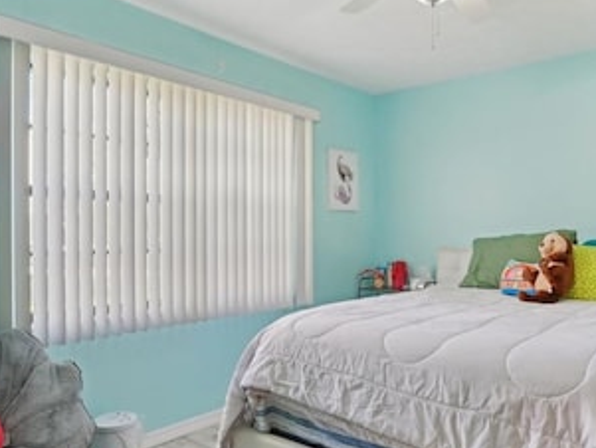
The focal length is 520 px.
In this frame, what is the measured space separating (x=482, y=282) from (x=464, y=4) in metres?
1.71

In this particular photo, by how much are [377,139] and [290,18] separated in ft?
5.91

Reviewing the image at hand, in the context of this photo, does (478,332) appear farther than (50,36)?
No

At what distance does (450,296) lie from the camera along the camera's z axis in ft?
9.56

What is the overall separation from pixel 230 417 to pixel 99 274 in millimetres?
1021

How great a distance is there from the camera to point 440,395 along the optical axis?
1.61 metres

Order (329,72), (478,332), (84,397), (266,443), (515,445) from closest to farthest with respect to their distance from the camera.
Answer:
(515,445)
(478,332)
(266,443)
(84,397)
(329,72)

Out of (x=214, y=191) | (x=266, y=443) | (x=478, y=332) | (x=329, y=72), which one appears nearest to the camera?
(x=478, y=332)

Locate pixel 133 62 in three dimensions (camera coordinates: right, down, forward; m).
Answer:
(-0.84, -0.83, 2.75)

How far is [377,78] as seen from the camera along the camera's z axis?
4.12m

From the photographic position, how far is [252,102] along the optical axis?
340 cm

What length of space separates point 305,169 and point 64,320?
1.95m

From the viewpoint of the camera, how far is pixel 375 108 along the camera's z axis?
15.1ft

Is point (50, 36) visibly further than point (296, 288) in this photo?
No

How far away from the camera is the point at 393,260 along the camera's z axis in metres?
4.48

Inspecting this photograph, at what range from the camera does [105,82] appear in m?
2.73

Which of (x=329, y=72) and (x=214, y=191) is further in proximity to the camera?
(x=329, y=72)

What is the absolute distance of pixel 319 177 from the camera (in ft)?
13.3

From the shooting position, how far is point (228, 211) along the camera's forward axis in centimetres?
333

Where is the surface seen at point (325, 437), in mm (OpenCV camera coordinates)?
(112, 825, 1998)

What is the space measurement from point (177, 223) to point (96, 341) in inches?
30.2

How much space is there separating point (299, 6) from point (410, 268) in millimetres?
2342

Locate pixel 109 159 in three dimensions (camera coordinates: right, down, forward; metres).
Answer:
(-0.96, -0.33, 2.73)
